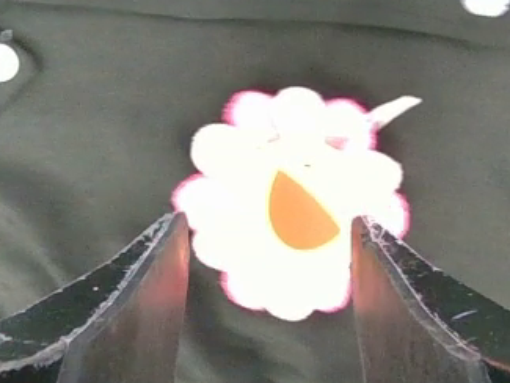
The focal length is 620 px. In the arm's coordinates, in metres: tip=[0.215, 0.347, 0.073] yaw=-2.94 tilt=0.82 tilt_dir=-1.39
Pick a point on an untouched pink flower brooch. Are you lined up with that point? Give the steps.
Untouched pink flower brooch: at (291, 167)
Spot straight below the gripper: (266, 204)
Error right in the image ≈ 0.008 m
Error up in the image ≈ 0.012 m
Image right, in the arm's axes = (cos(yaw), sin(yaw)) = (cos(-2.94), sin(-2.94)) = (-0.980, -0.200)
Image up, in the arm's axes = (-sin(yaw), cos(yaw)) = (0.200, -0.980)
Move = error right * image right + error up * image up = 0.008 * (-0.980, -0.200) + 0.012 * (0.200, -0.980) = (-0.005, -0.013) m
Target = tip + move = (0.215, 0.347) + (-0.005, -0.013) = (0.210, 0.334) m
Distance to move = sqrt((-0.005)^2 + (-0.013)^2) = 0.014 m
Lined up (within 0.02 m)? 0.014 < 0.02, so yes
